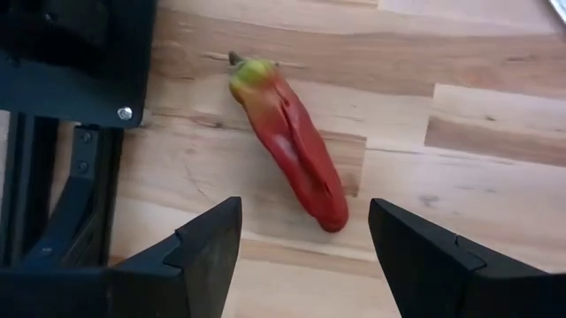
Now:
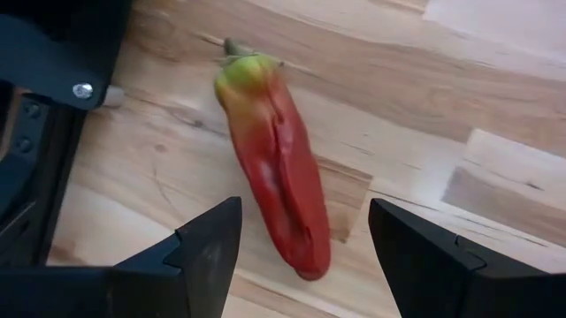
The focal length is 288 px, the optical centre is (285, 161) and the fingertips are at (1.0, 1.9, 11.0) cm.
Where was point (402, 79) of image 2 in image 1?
[372, 58]
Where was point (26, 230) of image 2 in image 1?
[91, 241]
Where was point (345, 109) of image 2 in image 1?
[333, 89]
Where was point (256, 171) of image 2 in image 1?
[277, 146]
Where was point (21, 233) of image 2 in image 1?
[88, 244]
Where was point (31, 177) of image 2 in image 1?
[91, 194]
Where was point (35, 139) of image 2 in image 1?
[91, 160]
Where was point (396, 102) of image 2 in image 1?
[371, 75]
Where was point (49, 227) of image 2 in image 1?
[106, 237]
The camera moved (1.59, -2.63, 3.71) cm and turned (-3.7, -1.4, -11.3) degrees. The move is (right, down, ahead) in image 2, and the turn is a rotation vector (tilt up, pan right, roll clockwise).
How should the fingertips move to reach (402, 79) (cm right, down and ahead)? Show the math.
Match in image 1: (372, 58)
Lens distortion: small
Corrected for the turn = (372, 58) rotated by (3.7, 1.4, 11.3) degrees = (403, 56)
Parallax in y = 56 - 79 = -23 px
Pixels from centre = 56 - 161 = -105 px
Depth = (focal length * move down - pixels from centre * move ahead) / parallax = (288 * (-2.63) - (-105) * 3.71) / (-23) = (-757.44 - (-389.55)) / (-23) = -367.89 / (-23) = 16.0 cm
Right of the camera = (x - centre x) * depth / focal length = (402 - 285) * 16.0 / 288 = 6.5 cm
Down from the camera = (y - centre y) * depth / focal length = (79 - 161) * 16.0 / 288 = -4.6 cm
From the fingertips = (right, down, depth) - fingertips = (6.5, -4.6, 16.0) - (1.0, 1.9, 11.0) = (5.5, -6.5, 5.0) cm
If I closed now, would that point be between the fingertips? no
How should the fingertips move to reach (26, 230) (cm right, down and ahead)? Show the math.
Match in image 1: (91, 241)
Lens distortion: small
Corrected for the turn = (91, 241) rotated by (3.7, 1.4, 11.3) degrees = (93, 183)
Parallax in x = 93 - 26 = 67 px
Pixels from centre = 93 - 285 = -192 px
Depth = (focal length * move right - pixels from centre * move ahead) / parallax = (288 * 1.59 - (-192) * 3.71) / 67 = (457.92 - (-712.32)) / 67 = 1170.24 / 67 = 17.5 cm
Right of the camera: about -16.0 cm
Down from the camera: about 4.2 cm
From the fingertips = (right, down, depth) - fingertips = (-16.0, 4.2, 17.5) - (1.0, 1.9, 11.0) = (-17.0, 2.3, 6.5) cm
If I closed now, would that point be between the fingertips? no
